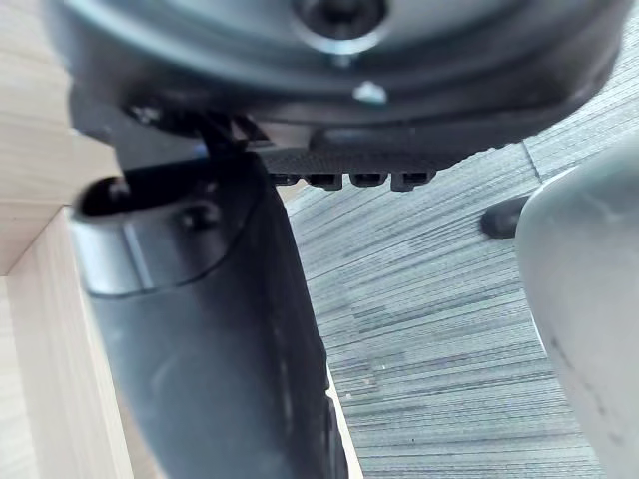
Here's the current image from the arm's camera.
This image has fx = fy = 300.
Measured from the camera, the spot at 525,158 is 53 cm away.
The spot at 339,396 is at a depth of 79 cm.
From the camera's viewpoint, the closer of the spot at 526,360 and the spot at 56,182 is the spot at 56,182.
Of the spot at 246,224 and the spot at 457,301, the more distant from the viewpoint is the spot at 457,301.
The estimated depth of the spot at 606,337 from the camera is 14 cm.
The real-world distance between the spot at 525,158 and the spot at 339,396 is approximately 69 cm.
